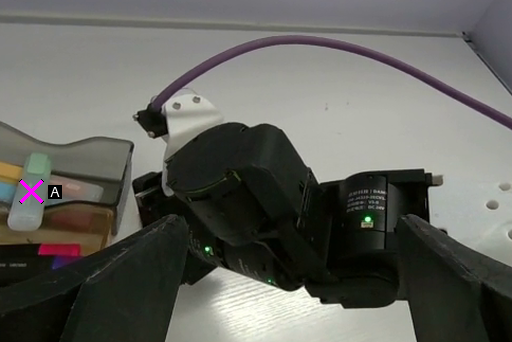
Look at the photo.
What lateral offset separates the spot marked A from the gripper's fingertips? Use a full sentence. Relative to the jaws, the side-to-side position of the spot marked A is 9.3 inches left.
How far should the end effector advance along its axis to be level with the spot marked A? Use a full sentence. In the gripper's forward direction, the gap from the tips to the spot marked A measures 5.4 inches.
